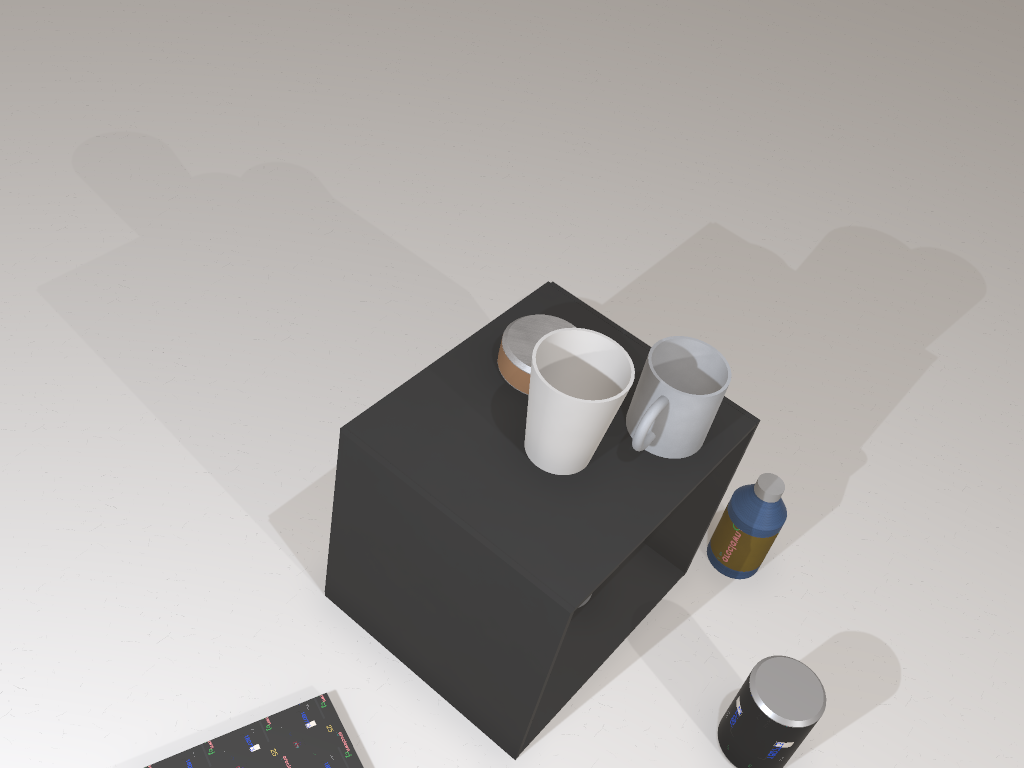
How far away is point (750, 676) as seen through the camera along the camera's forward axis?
108.2 cm

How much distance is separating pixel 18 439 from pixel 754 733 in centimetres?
83.0

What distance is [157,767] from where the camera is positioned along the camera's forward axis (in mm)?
1022

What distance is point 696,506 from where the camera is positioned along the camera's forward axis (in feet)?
3.977

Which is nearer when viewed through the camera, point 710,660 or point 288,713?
point 288,713

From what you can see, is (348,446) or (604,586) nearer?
(348,446)

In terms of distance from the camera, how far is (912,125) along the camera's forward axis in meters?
2.058

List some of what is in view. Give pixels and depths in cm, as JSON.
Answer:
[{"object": "bottle", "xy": [748, 527], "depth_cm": 123.0}, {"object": "mug", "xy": [671, 409], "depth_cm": 100.6}]

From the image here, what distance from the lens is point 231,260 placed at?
1.512 m

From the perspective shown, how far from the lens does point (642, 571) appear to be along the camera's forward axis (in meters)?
1.270

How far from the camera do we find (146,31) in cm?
184.9

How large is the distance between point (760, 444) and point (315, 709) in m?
0.655

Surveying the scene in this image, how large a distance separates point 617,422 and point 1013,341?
2.892 feet

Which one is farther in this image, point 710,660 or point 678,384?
point 710,660

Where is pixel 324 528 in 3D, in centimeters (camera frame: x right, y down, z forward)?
(-20.3, 15.6, 124.5)

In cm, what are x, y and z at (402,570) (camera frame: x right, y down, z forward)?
(-10.0, 17.1, 105.6)

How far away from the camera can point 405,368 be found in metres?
1.431

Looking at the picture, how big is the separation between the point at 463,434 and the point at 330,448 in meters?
0.340
